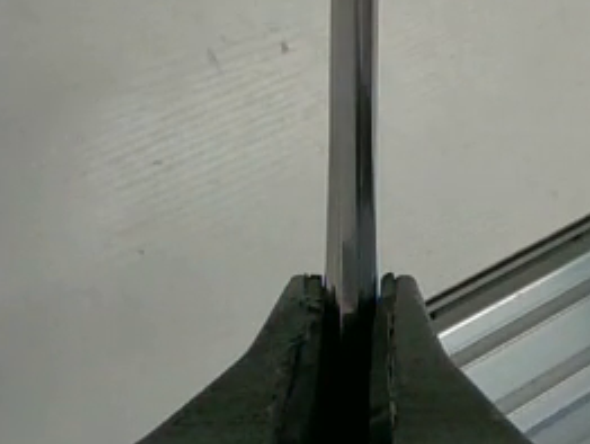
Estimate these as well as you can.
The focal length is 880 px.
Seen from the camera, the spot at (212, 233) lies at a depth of 29.4cm.
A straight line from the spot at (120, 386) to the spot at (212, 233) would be 5.6cm long.
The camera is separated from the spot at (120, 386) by 29.6cm.
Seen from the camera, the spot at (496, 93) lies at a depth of 31.9cm.
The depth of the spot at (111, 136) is 27.5cm.
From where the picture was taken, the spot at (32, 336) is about 28.2cm away.
